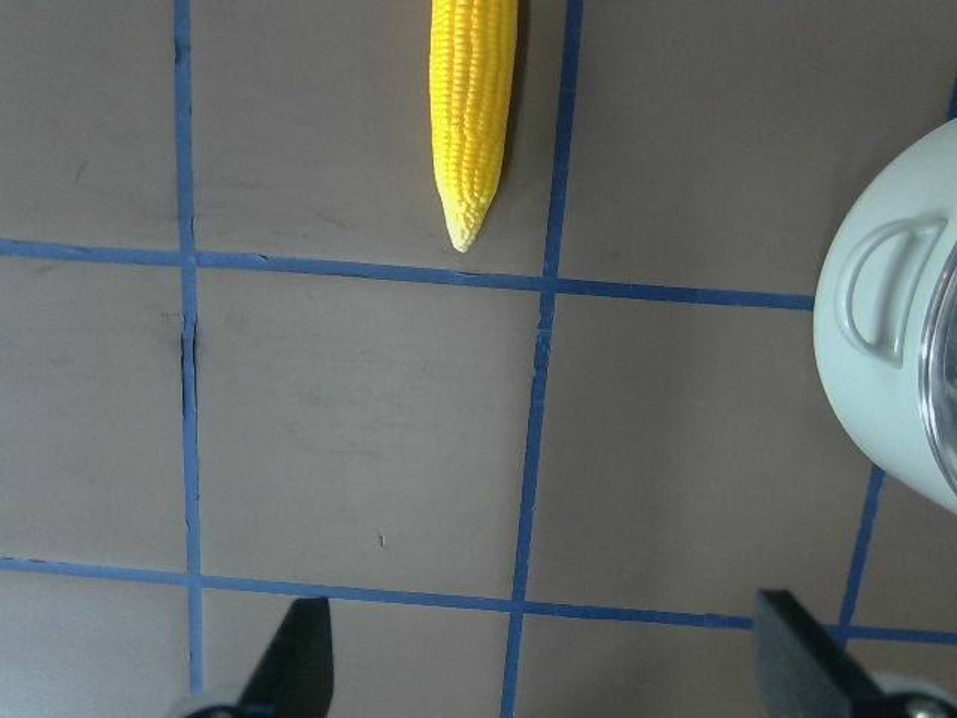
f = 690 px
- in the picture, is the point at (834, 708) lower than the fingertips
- Yes.
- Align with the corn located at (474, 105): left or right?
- Left.
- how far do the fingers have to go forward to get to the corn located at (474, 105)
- 24.5 cm.
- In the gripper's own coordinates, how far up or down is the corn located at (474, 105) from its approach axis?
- 17.6 cm up.
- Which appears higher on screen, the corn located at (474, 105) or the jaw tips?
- The corn located at (474, 105).
